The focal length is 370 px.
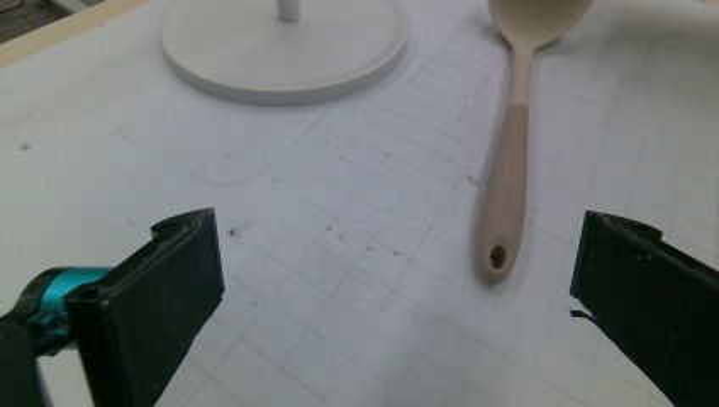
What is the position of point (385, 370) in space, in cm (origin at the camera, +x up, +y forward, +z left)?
(-7.4, 16.2, -1.1)

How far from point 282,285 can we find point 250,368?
0.132 ft

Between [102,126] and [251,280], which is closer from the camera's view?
[251,280]

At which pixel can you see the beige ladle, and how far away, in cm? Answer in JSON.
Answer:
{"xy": [509, 160], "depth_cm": 22.1}

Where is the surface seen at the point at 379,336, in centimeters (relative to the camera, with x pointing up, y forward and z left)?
(-6.2, 17.0, -0.9)

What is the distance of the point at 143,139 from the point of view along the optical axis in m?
0.24

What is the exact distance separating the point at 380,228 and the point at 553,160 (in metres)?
0.13

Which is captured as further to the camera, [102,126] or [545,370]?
[102,126]

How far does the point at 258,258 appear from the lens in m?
0.19

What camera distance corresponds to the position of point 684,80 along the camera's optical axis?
0.31m

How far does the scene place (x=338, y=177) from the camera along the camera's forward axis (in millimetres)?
227

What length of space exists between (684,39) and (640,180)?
21.6 centimetres

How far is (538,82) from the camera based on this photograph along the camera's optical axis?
0.969ft

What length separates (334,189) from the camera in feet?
0.72

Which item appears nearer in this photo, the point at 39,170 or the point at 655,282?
the point at 655,282

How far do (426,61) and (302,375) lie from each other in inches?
10.05

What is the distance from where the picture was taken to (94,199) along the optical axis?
0.21 meters

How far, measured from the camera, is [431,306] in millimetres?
180
